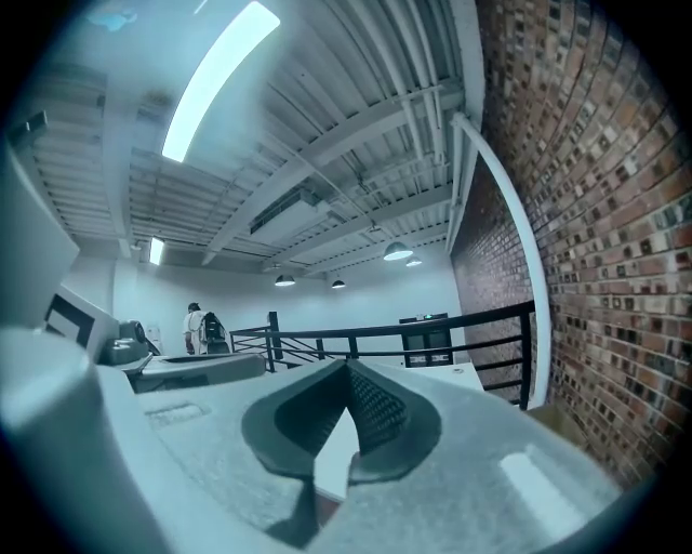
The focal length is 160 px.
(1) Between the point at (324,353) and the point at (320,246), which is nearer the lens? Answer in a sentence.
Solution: The point at (324,353) sits closer.
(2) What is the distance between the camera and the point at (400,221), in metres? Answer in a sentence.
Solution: That's 3.93 meters.
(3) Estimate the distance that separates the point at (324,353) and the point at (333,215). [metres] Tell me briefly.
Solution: roughly 2.58 meters
